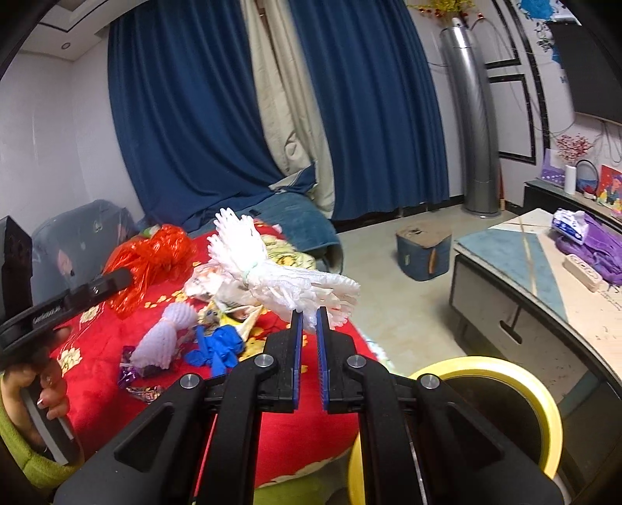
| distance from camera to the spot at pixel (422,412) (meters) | 0.06 |
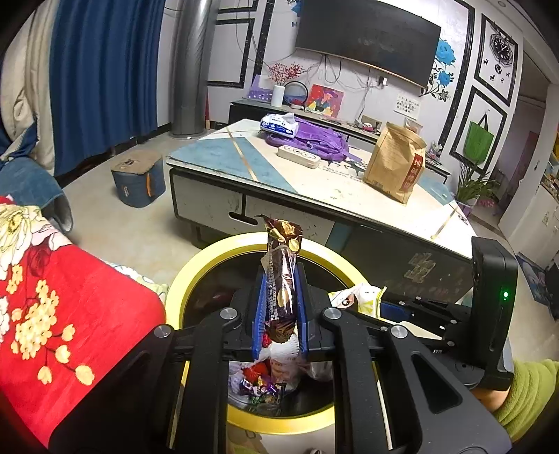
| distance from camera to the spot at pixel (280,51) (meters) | 1.54 |
